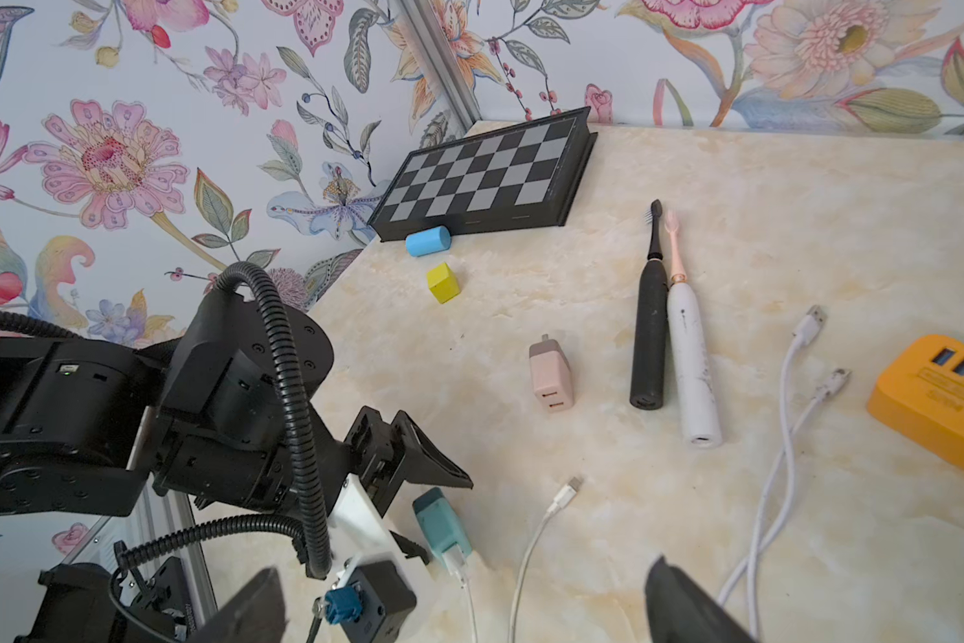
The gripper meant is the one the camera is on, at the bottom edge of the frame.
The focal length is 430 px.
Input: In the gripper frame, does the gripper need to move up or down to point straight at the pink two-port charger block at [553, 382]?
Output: Down.
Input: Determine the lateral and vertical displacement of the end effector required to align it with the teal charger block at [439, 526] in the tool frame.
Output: Left 2.4 centimetres / down 17.3 centimetres.
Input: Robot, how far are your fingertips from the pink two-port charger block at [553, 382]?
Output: 27.2 centimetres.
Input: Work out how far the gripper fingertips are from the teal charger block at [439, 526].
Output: 25.0 centimetres.
